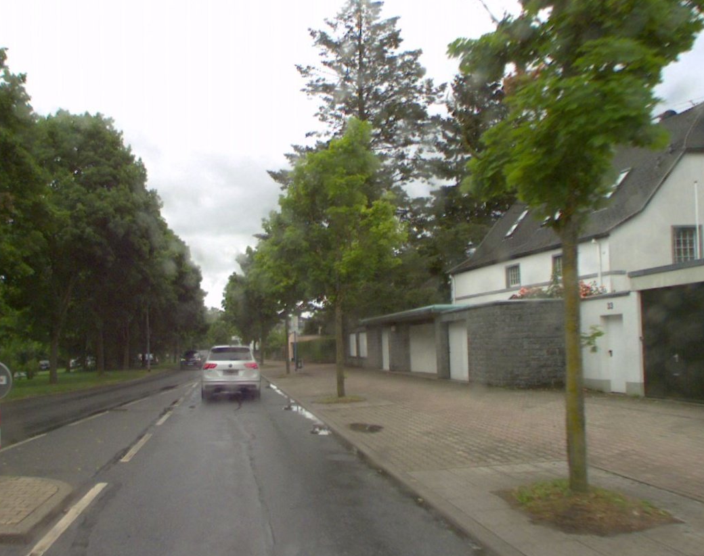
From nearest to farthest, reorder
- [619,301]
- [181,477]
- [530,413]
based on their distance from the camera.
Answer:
[181,477] < [530,413] < [619,301]

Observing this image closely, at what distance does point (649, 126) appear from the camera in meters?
5.47

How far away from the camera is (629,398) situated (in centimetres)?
1558

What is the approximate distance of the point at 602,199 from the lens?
257 inches

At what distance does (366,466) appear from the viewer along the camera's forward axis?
8373mm

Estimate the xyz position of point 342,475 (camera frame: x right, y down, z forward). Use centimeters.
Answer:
(-16, 228, 757)

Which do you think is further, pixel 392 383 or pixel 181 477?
pixel 392 383

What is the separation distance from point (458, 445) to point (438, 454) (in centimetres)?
80

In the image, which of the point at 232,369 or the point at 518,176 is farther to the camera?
the point at 232,369

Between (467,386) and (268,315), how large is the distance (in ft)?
127

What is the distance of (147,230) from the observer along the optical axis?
30.6m

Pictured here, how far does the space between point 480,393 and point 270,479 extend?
10934mm

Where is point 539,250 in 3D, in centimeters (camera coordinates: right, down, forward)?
(807, -107, 3244)

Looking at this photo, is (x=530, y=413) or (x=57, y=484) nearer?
(x=57, y=484)

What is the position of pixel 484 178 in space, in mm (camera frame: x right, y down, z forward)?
(1244, -966, 7190)

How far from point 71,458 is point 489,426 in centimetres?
672

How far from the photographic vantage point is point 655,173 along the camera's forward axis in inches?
1183

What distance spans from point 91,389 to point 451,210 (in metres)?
32.4

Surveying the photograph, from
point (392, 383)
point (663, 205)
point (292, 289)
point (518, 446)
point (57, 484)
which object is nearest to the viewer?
point (57, 484)

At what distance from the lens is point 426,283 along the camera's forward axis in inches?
1766

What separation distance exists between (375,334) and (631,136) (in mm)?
29181

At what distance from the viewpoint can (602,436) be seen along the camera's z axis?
9.81m

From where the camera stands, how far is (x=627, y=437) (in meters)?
9.59
